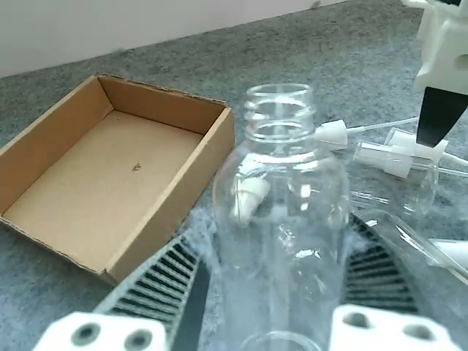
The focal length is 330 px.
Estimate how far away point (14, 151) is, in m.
0.266
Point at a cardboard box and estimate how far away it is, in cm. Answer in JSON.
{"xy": [104, 175], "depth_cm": 29.0}
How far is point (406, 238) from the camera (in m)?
0.224
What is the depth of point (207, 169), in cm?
25.9
